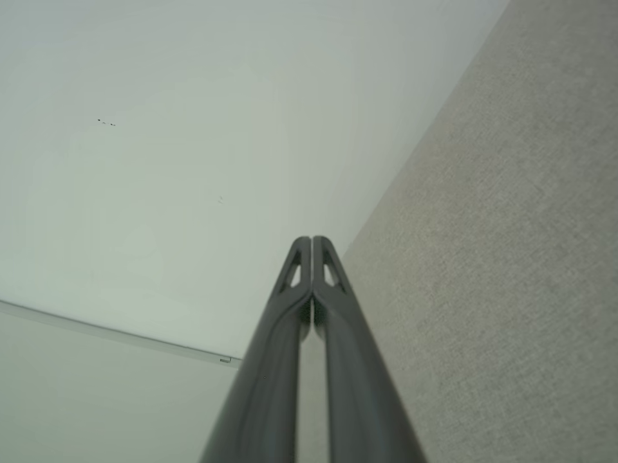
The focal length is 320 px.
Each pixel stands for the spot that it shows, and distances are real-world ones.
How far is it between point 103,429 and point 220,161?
74.7 cm

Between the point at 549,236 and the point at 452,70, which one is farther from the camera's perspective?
the point at 452,70

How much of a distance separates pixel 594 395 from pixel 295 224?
2.029ft

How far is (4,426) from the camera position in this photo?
692mm

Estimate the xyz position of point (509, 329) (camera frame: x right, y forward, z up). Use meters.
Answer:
(0.118, 0.182, -0.058)

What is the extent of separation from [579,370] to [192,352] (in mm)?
1083

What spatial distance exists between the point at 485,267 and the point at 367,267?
0.197 metres

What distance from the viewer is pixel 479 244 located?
0.738ft

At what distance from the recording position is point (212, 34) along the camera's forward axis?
0.511 m

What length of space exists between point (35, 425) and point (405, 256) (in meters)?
0.968

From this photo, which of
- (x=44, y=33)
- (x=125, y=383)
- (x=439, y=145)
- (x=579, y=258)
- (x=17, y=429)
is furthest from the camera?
(x=125, y=383)

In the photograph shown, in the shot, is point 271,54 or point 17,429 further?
point 17,429

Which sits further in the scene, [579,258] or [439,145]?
[439,145]

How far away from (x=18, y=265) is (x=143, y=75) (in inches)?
27.09

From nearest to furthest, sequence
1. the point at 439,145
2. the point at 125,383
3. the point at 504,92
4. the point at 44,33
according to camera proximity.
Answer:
the point at 504,92 → the point at 439,145 → the point at 44,33 → the point at 125,383

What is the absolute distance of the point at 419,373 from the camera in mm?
241

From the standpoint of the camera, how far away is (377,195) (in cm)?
66.5

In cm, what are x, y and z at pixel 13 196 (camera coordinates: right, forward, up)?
(-69.4, 70.9, 8.2)

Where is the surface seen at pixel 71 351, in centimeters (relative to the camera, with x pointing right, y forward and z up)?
(-66.1, 85.5, -33.5)

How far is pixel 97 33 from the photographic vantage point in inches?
20.18

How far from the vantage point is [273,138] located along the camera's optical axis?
1.996 ft

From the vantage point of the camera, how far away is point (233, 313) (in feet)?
3.059

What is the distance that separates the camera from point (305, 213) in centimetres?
70.4
